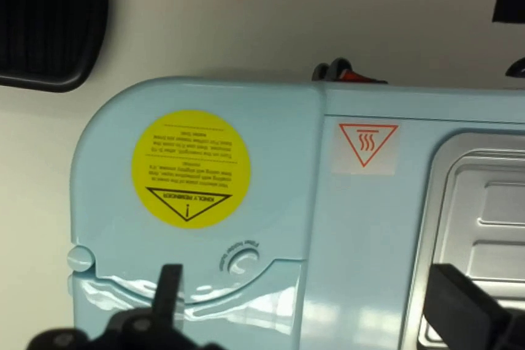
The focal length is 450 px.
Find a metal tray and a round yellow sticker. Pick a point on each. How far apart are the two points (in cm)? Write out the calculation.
Metal tray: pixel (514, 213), depth ≈ 25.7 cm
Round yellow sticker: pixel (190, 160), depth ≈ 24.3 cm
Difference in the image plane ≈ 18.6 cm
Depth difference = 25.7 - 24.3 = 1.4 cm
Distance = sqrt(difference in the image plane^2 + depth difference^2) = sqrt(18.6^2 + 1.4^2) = 18.7 cm
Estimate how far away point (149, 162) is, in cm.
24.4
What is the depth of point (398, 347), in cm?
27.6
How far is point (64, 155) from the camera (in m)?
0.451
